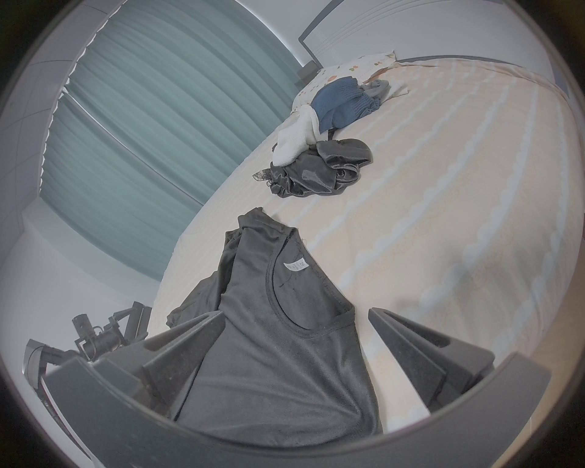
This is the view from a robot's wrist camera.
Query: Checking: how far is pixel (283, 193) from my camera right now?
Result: It's about 14.2in away.
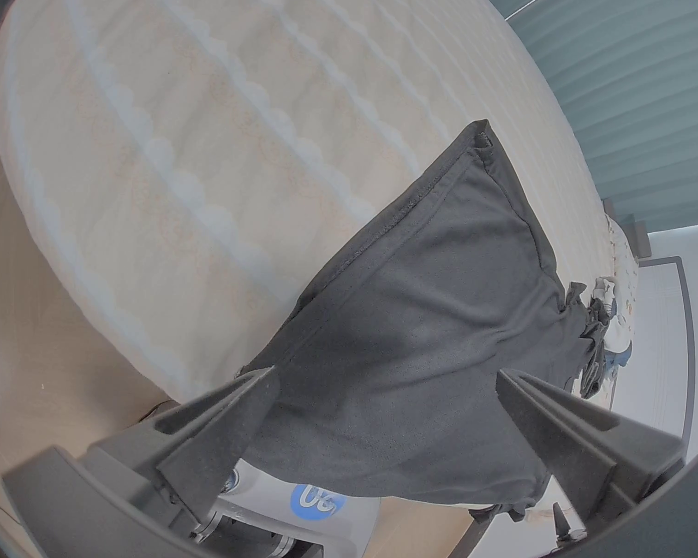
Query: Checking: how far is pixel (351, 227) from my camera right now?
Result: It's about 6.4in away.
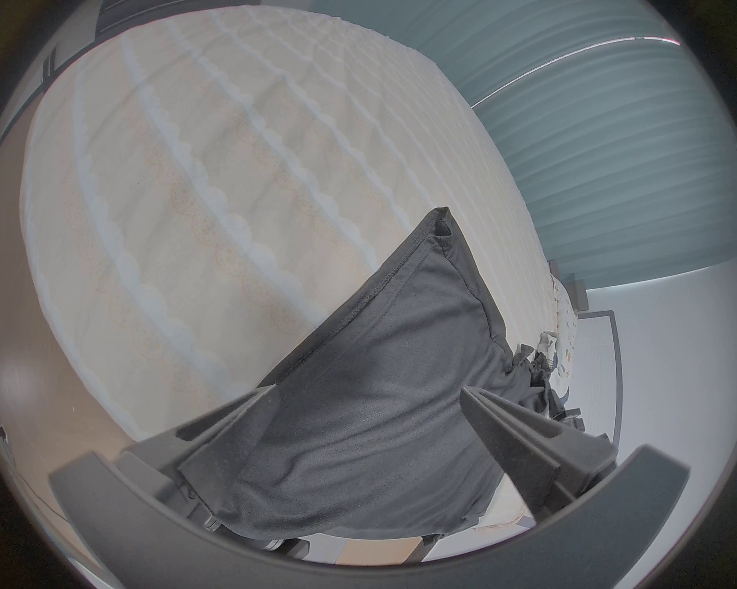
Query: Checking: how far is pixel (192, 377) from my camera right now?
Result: It's about 3.7in away.
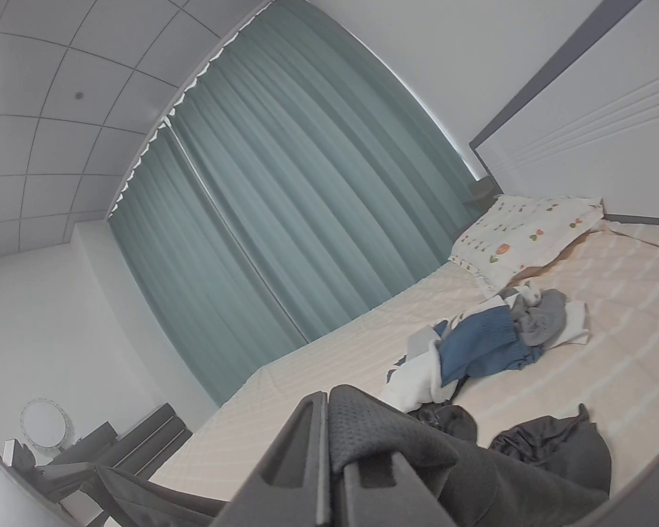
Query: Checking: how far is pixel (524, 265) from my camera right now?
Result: It's about 22.2in away.
